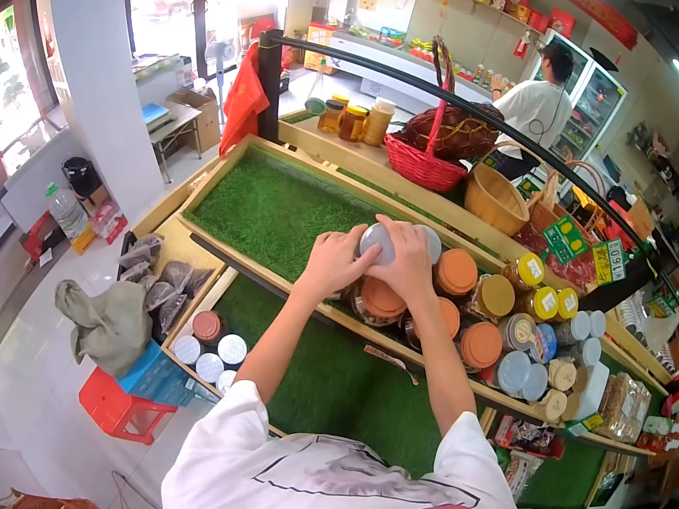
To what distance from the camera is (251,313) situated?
37.55 inches

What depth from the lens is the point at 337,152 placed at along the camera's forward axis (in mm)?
798

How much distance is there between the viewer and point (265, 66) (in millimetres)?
586

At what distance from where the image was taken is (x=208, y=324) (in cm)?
80.3

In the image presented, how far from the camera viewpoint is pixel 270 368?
0.416 meters

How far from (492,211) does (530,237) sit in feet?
0.652

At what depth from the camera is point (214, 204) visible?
0.697 metres

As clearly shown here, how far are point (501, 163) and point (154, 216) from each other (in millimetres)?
1990

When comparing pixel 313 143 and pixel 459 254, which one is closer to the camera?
pixel 459 254

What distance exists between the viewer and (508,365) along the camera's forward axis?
1.597 feet

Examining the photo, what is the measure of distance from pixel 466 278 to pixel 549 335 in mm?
303

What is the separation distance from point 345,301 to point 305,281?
0.164 metres

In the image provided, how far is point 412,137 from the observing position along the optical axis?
74.3 cm

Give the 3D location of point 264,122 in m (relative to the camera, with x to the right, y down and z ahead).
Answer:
(-0.211, -0.374, 0.728)

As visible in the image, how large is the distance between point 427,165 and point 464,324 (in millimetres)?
400

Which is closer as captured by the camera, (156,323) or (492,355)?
(492,355)

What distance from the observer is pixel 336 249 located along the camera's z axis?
18.89 inches

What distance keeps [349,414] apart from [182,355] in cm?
58.2

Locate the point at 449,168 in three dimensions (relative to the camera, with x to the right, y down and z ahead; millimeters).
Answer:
(292, -224, 690)

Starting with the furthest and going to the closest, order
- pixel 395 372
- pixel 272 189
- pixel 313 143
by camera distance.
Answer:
pixel 395 372, pixel 313 143, pixel 272 189

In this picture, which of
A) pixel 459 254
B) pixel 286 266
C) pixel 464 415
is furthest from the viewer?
pixel 286 266

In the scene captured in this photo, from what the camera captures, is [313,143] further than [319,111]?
Yes

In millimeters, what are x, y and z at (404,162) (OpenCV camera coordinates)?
(177, -245, 719)
